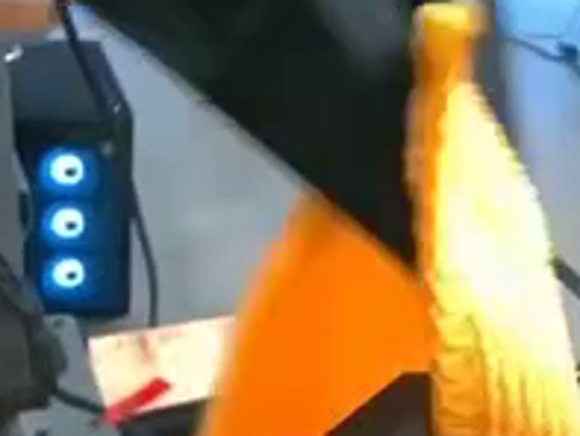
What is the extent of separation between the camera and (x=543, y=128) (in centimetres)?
369.2

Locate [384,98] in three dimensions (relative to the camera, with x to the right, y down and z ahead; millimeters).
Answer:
(10, -13, 104)

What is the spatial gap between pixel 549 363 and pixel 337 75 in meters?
0.038

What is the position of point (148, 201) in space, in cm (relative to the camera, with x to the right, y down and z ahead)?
(-36.9, -4.3, 282.0)

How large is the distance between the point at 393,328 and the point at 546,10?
15.782ft

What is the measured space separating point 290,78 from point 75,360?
0.605 metres

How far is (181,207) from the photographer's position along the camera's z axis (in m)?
2.801

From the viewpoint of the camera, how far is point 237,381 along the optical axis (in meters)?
0.121

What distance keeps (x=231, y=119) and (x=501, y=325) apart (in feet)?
0.142

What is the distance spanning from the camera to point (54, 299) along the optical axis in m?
2.108

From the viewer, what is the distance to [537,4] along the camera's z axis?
467.6 centimetres

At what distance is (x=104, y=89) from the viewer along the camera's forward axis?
6.889 ft

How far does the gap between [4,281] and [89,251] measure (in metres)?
1.621

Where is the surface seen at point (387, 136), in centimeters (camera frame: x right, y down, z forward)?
(1.1, -0.9, 10.6)

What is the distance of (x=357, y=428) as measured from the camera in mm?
88

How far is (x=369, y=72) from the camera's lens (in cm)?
10.4

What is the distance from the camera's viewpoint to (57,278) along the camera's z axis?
209.2 cm
